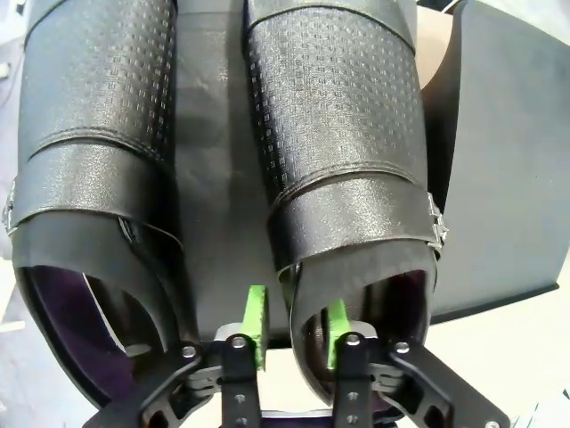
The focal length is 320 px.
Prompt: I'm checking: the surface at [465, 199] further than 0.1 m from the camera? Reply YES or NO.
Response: YES

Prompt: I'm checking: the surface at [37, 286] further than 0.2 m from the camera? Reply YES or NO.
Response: NO

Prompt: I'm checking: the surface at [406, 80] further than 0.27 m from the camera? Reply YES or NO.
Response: NO

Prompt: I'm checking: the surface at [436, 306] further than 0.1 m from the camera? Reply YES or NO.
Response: YES

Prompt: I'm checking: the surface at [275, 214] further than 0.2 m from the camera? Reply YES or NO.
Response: NO

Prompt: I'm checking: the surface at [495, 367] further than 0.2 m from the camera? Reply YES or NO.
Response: YES

